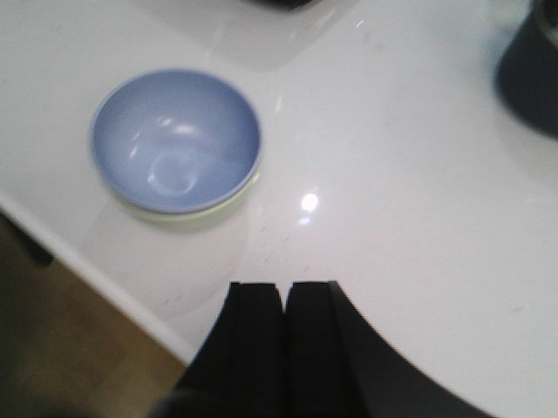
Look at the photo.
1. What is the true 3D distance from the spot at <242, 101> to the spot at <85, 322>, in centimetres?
100.9 cm
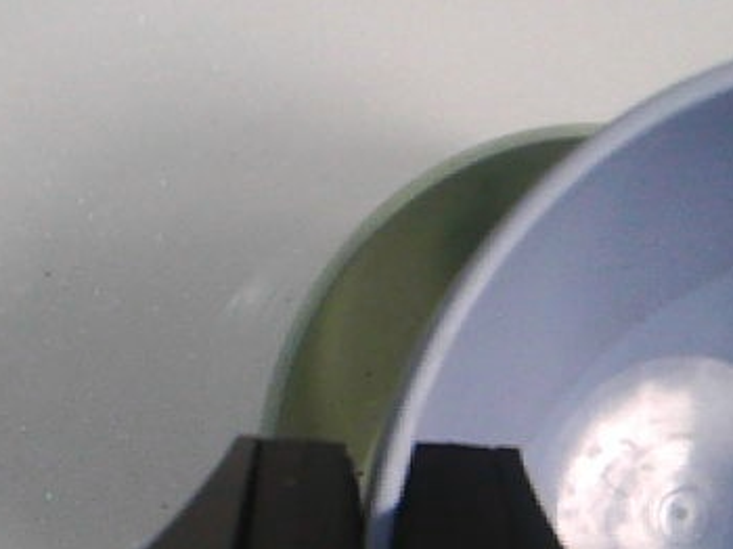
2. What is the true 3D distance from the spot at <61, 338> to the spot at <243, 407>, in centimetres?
4.3 cm
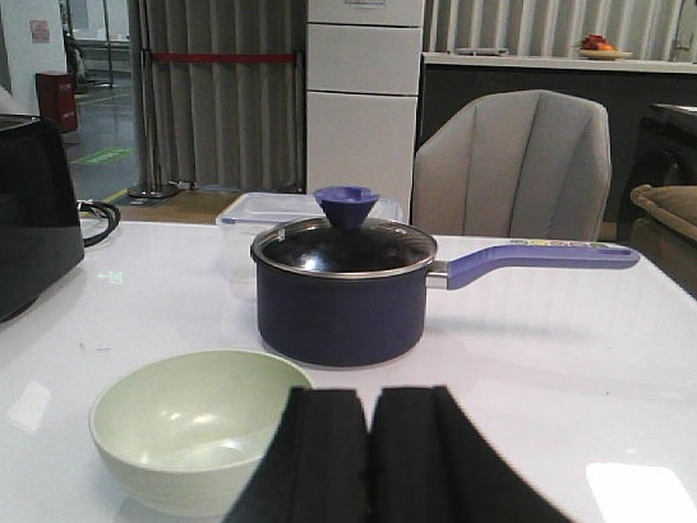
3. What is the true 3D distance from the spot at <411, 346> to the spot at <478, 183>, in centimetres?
111.2 cm
